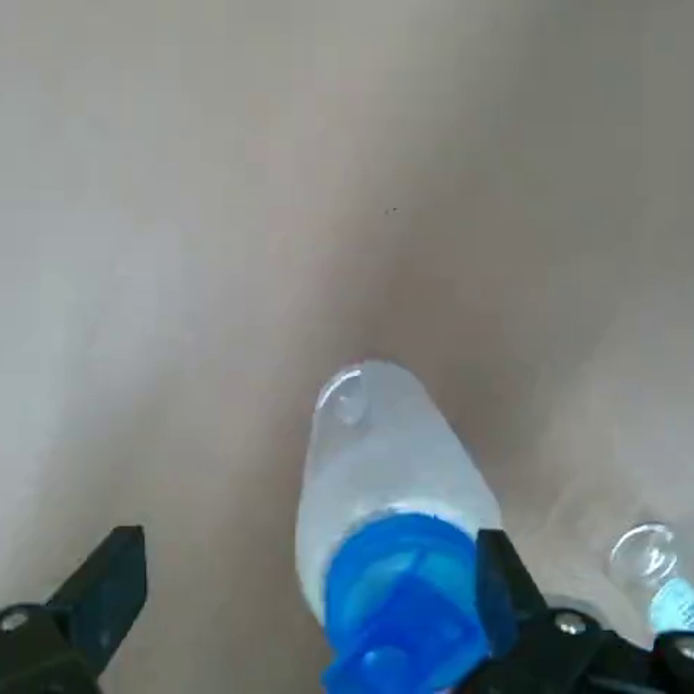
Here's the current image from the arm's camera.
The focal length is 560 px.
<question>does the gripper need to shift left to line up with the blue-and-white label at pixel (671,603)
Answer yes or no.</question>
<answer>No.</answer>
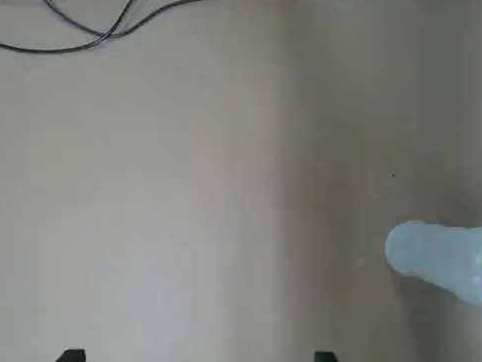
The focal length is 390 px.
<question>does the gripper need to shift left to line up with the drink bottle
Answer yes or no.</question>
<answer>No.</answer>
